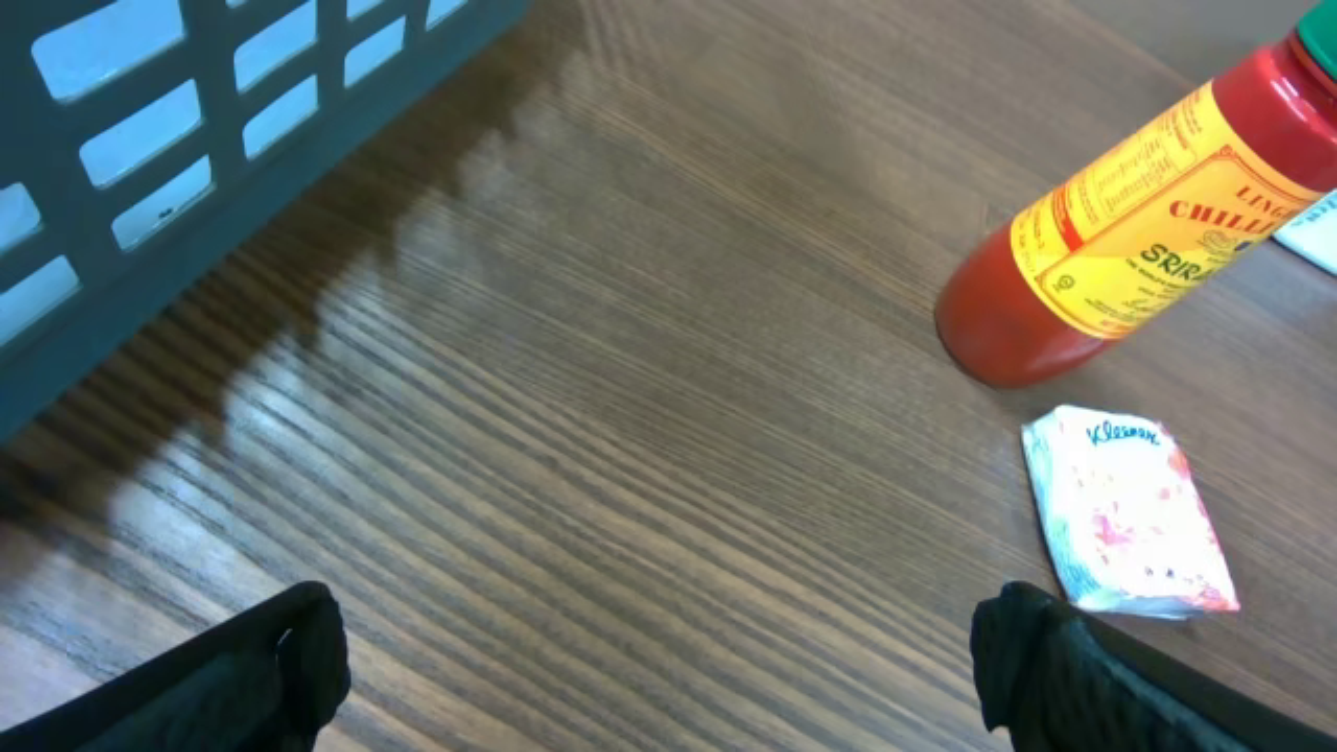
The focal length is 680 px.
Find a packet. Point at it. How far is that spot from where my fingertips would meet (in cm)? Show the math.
Where the fingertips would meet: pixel (665, 618), depth ≈ 9.5 cm
Packet: pixel (1131, 535), depth ≈ 23.6 cm
Ahead = object depth - fingertip depth = 23.6 - 9.5 = 14.1 cm
Right of the fingertips ≈ 16.2 cm
Down from the fingertips ≈ 2.2 cm
Straight-line distance = √(ahead² + right² + down²) = √(14.1² + 16.2² + 2.2²) = 21.6 cm
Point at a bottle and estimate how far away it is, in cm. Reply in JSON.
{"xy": [1191, 191], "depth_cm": 19.8}
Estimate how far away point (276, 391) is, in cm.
19.0
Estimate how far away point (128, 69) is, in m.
0.117
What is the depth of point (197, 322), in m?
0.191
